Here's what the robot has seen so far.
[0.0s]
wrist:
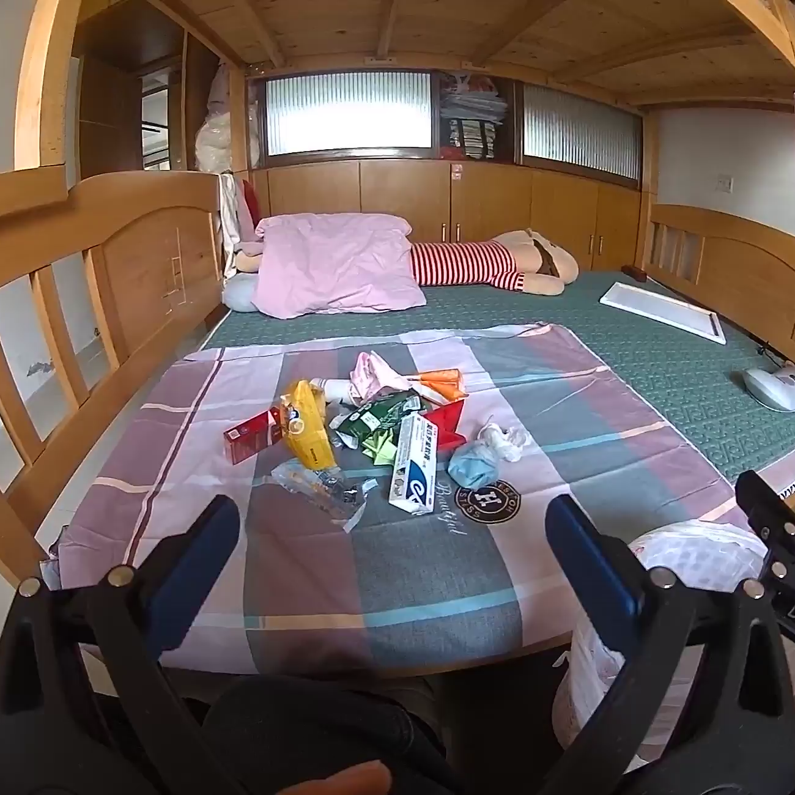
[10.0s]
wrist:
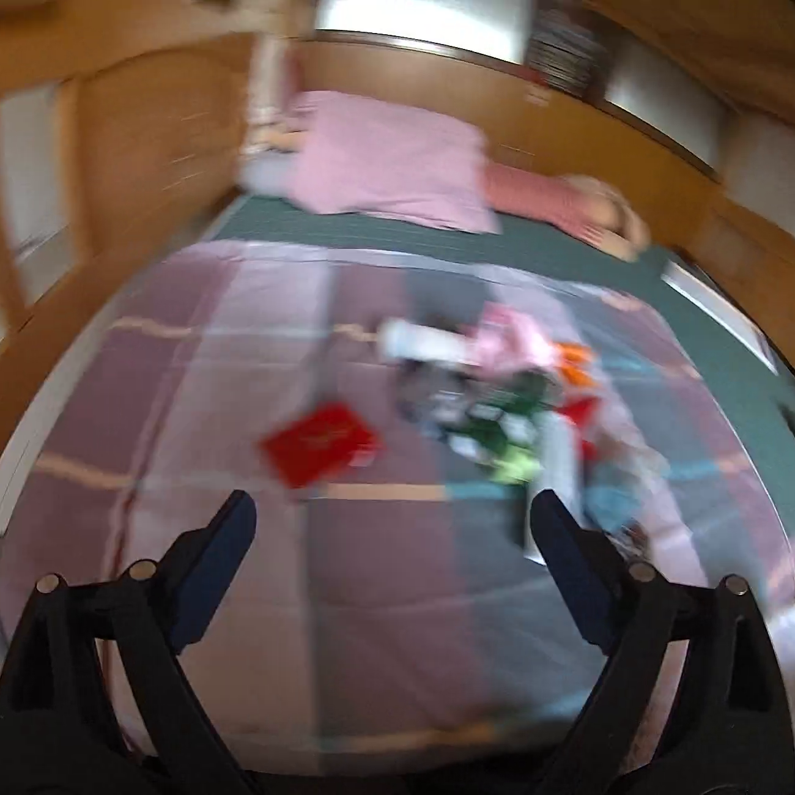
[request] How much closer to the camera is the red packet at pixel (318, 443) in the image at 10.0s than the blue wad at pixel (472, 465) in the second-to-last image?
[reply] 16 cm
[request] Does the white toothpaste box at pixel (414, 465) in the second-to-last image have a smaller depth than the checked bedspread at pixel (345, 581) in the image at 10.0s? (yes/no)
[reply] no
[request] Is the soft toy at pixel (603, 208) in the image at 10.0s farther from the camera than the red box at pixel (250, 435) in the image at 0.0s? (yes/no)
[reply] yes
